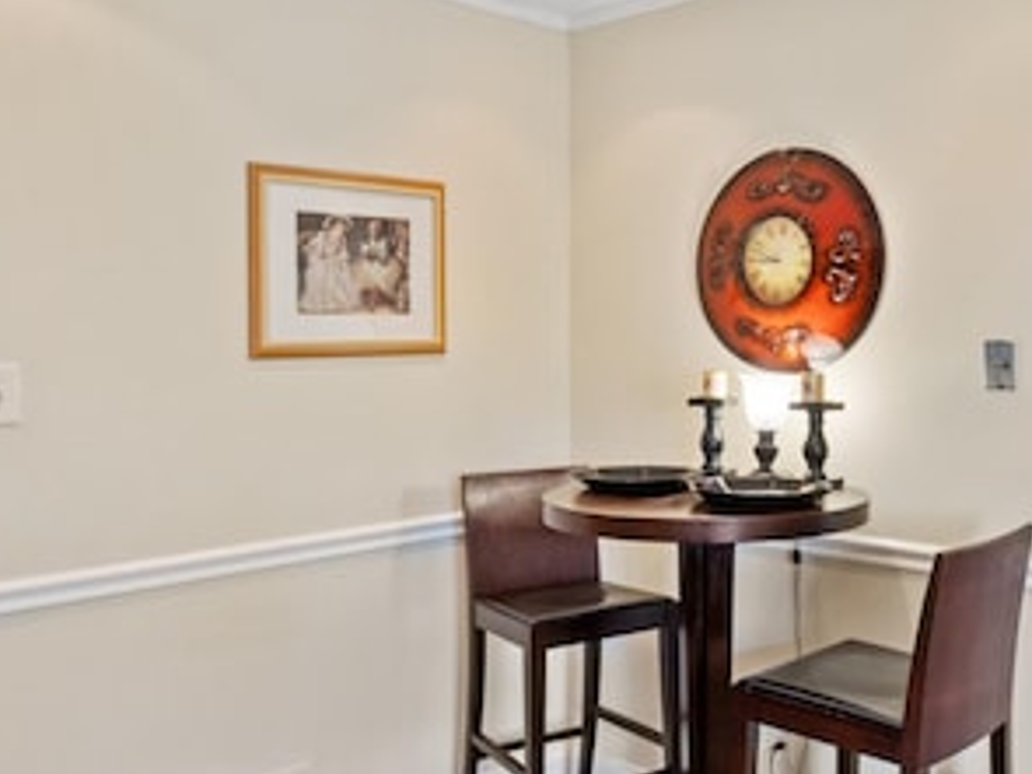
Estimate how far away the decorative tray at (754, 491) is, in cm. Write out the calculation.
Endpoints: (695, 487), (832, 490)
Real span ≈ 28.3 cm
Span in the image = √((832 − 695)² + (490 − 487)²) = 137 px
Focal length ≈ 1170 px
Distance from the camera = focal length × real span ÷ span in the image = 1170 × 28.3 ÷ 137 = 241.7 cm
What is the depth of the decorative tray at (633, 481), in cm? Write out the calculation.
Endpoints: (575, 478), (691, 478)
Real span ≈ 25.8 cm
Span in the image = 691 − 575 = 116 px
Distance from the camera = focal length × real span ÷ span in the image = 1170 × 25.8 ÷ 116 = 260.2 cm
